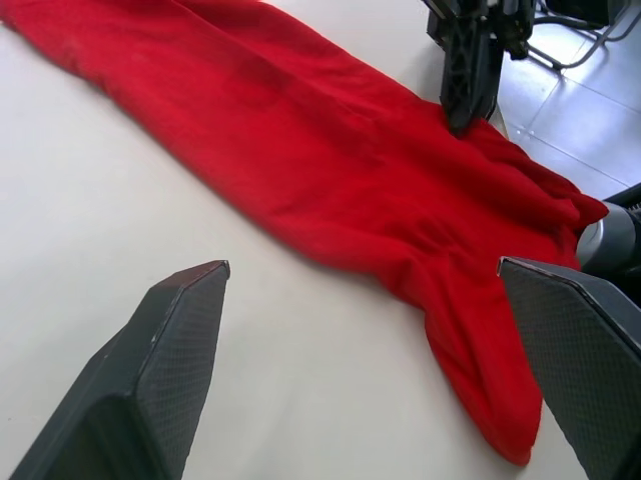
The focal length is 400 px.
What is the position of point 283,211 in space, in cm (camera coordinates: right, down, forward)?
(-2.0, -1.5, 21.4)

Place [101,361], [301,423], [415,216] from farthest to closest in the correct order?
[415,216] > [301,423] > [101,361]

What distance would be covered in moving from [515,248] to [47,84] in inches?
11.82

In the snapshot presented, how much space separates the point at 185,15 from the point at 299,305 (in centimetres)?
24.6

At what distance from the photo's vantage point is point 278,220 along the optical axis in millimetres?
210

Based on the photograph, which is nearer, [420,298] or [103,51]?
[420,298]

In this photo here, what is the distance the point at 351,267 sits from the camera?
19.8 cm

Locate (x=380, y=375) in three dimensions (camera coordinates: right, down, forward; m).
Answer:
(0.026, 0.060, 0.172)

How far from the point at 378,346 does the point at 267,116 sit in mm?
163

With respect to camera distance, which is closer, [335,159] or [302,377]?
[302,377]

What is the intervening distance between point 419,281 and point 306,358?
0.066 meters

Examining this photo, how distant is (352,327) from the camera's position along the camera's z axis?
7.16 inches

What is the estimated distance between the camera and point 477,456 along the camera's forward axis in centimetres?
15.9

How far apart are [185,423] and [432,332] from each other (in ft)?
0.463

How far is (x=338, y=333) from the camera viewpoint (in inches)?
7.07

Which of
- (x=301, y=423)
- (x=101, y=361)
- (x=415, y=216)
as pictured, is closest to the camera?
(x=101, y=361)

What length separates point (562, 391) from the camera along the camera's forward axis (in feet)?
0.243

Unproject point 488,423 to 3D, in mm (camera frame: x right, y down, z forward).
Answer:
(71, 78, 164)

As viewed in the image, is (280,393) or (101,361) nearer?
(101,361)

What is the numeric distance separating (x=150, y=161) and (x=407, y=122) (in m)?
0.163

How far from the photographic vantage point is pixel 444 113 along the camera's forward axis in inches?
11.05

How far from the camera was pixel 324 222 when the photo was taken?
0.213 m

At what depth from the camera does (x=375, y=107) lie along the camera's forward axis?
0.902 ft
